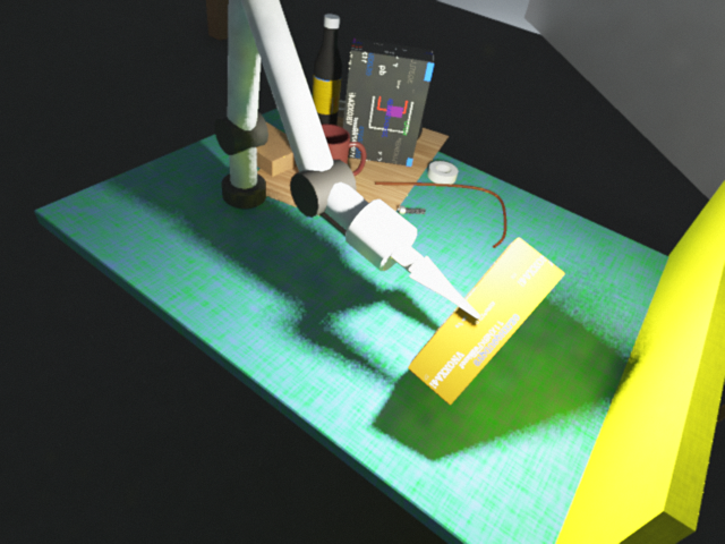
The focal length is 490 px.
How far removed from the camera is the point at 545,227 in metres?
0.951

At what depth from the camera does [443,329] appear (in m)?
0.556

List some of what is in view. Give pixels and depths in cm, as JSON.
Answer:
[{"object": "bottle", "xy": [327, 74], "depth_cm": 102.7}, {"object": "box", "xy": [386, 99], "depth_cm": 95.1}]

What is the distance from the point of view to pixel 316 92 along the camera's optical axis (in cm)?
106.1

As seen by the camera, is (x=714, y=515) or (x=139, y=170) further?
(x=714, y=515)

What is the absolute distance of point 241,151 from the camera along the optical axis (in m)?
0.806

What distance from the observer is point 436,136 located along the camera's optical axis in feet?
3.813

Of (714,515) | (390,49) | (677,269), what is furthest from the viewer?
(714,515)

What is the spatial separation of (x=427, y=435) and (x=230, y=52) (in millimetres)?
581

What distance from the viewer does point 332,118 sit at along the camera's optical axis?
3.612ft

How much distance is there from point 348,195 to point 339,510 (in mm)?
1072

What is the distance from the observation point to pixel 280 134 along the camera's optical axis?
1011 millimetres

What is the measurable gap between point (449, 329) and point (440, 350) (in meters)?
0.026

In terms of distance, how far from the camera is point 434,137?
1.157 meters

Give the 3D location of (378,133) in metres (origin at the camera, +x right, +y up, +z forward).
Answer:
(0.033, 0.281, 1.001)

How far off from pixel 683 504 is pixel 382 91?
2.662ft

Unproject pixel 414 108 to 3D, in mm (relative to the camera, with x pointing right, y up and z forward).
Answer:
(100, 318, 961)

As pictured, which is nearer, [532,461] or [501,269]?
[501,269]
